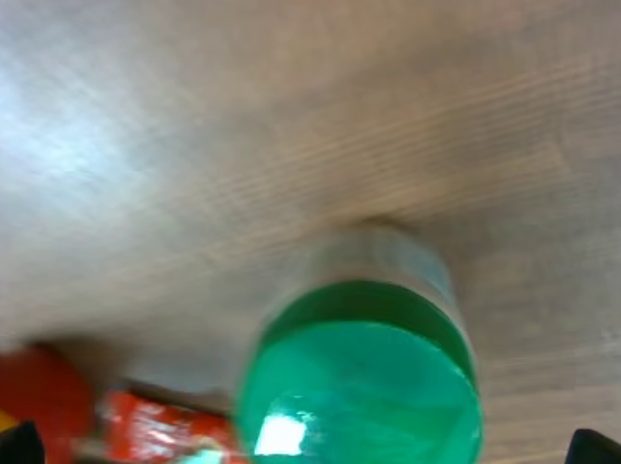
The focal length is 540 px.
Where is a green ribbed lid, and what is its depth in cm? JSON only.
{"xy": [358, 416], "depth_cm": 14.0}
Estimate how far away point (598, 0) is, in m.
0.172
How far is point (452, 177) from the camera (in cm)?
19.8
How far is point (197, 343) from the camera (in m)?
0.240
